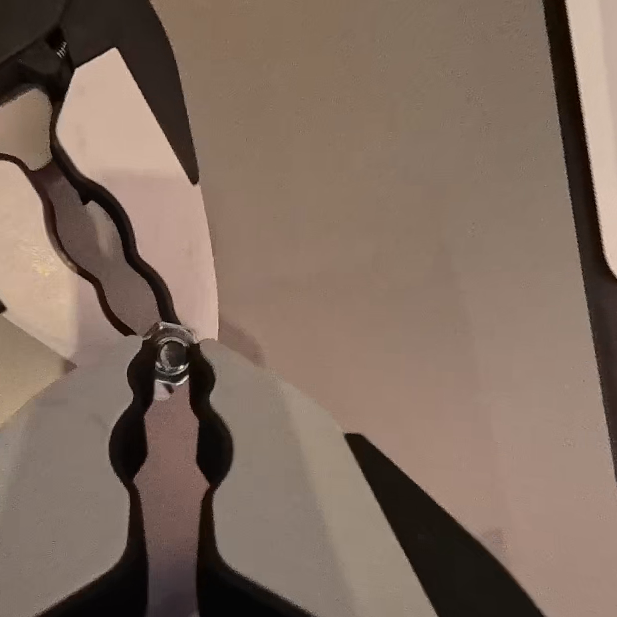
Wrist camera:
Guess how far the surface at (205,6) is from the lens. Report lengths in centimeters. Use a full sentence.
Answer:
Along the camera's viewing axis, the surface at (205,6) is 28.7 cm out.
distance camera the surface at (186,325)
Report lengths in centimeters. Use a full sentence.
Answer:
The surface at (186,325) lies at roughly 15.6 cm from the camera.
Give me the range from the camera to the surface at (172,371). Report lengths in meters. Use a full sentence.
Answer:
The range from the camera to the surface at (172,371) is 0.138 m.
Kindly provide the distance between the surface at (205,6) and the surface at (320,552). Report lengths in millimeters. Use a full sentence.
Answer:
Between the surface at (205,6) and the surface at (320,552), the distance is 287 mm.
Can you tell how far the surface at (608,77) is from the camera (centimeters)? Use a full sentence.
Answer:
In camera coordinates, the surface at (608,77) has a depth of 37.2 cm.
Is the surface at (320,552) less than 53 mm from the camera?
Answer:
no
